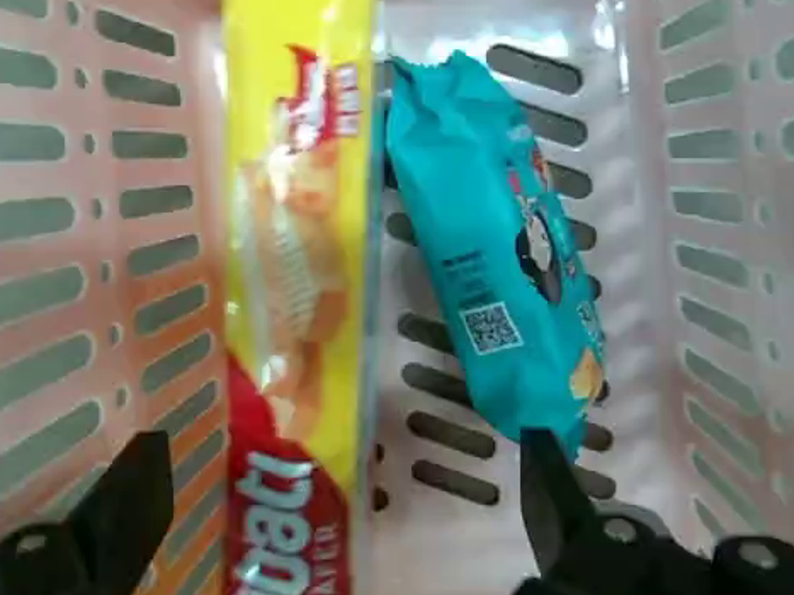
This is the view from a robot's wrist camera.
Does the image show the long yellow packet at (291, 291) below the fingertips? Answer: No.
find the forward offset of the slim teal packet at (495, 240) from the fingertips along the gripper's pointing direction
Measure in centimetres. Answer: About 3.4 centimetres.
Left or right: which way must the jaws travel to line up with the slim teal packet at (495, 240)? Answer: Right.
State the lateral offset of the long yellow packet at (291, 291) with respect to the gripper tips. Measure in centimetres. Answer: 1.2 centimetres left.
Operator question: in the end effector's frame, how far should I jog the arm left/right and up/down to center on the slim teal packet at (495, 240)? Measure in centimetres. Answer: 3.9 centimetres right, 4.2 centimetres up.
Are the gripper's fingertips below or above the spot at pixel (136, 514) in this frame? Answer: Above.
